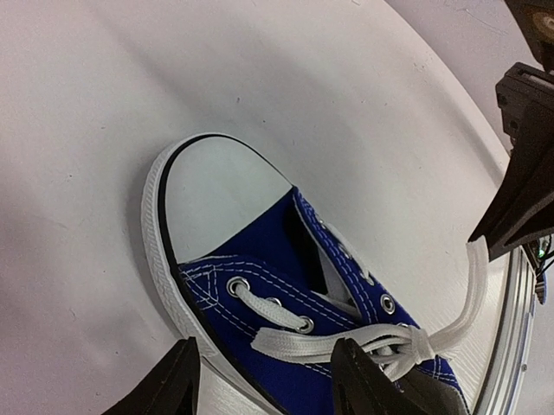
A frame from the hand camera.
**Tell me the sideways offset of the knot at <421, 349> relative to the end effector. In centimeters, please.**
right by 6.5

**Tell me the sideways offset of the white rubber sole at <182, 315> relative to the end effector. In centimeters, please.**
left by 3.8

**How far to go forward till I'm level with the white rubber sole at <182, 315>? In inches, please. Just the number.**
0.8

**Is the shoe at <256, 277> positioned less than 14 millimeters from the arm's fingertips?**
No

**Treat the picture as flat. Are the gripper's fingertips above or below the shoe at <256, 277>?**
Below

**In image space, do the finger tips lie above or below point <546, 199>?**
Below

